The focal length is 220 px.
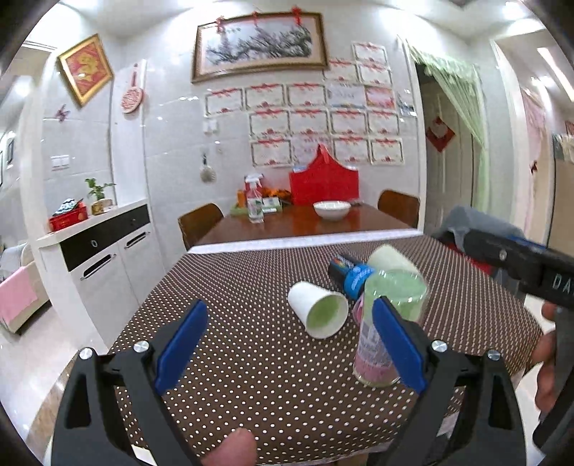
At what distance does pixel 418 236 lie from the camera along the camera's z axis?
678 millimetres

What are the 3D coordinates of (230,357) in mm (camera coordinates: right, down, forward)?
(-83, 170, 280)

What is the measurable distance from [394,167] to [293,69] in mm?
1025

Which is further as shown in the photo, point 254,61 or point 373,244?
point 254,61

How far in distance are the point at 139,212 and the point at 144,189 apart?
0.669 feet

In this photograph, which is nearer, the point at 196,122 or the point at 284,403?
the point at 284,403

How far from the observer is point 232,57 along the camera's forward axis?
3.717ft

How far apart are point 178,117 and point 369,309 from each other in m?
1.676

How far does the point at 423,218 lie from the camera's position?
5.294 feet

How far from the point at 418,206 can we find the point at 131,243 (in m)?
1.733

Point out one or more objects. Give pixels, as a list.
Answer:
- white paper cup (318, 312)

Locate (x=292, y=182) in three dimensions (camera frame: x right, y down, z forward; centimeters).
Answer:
(2.7, -34.3, 130.0)

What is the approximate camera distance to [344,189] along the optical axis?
1296 millimetres

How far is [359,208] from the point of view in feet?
3.847

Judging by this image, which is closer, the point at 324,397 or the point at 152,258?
the point at 324,397

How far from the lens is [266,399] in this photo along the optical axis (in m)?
0.212

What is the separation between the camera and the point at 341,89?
1258 millimetres

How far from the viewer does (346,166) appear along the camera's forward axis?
4.738 feet
